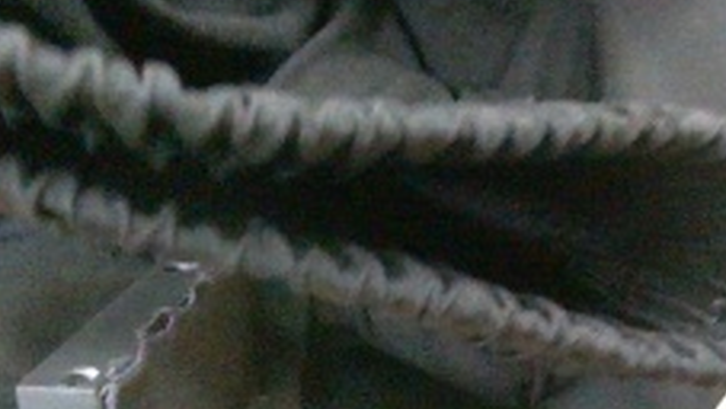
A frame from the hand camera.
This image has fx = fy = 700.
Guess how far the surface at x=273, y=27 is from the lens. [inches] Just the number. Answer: 3.7
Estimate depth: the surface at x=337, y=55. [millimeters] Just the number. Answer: 93
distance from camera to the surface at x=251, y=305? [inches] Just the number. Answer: 3.7
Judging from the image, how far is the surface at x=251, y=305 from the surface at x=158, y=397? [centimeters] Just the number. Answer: 2.2
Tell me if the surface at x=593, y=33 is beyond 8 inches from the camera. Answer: No.
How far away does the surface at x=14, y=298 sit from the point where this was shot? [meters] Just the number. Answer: 0.095
